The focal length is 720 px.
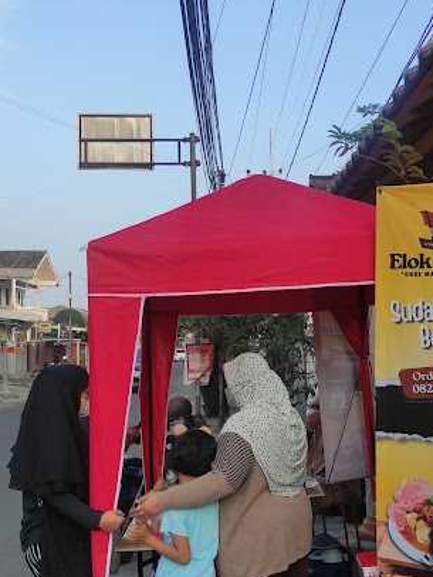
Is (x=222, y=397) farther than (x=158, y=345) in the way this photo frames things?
Yes

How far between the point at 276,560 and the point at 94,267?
5.16 feet

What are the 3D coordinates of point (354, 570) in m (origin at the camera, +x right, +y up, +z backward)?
(0.95, -1.96, -4.88)

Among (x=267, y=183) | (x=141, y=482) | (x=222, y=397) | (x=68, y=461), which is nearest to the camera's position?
(x=68, y=461)

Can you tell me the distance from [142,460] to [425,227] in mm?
2912

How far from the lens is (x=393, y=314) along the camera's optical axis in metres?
3.21

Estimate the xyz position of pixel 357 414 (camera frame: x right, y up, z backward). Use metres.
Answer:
(1.05, -0.95, -5.32)

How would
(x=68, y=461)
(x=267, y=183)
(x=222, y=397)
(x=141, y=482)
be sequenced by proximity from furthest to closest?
1. (x=222, y=397)
2. (x=141, y=482)
3. (x=267, y=183)
4. (x=68, y=461)

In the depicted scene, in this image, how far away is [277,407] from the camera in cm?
322

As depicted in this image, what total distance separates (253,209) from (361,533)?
7.90 feet

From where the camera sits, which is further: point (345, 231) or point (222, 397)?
point (222, 397)

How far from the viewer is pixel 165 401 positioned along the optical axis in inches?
209

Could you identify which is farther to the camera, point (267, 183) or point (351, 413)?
point (351, 413)

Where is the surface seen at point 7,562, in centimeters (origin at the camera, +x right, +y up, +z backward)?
(-182, -239, -618)

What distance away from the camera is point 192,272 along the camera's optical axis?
3367mm

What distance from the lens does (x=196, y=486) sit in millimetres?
2990

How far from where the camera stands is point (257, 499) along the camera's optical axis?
3.12 meters

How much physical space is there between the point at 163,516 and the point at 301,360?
7.04 metres

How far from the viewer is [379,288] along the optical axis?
323cm

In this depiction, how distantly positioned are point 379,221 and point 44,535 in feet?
6.74

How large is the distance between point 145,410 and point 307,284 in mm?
2351

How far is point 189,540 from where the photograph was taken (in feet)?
10.0

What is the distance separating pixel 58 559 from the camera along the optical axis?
3.18 meters
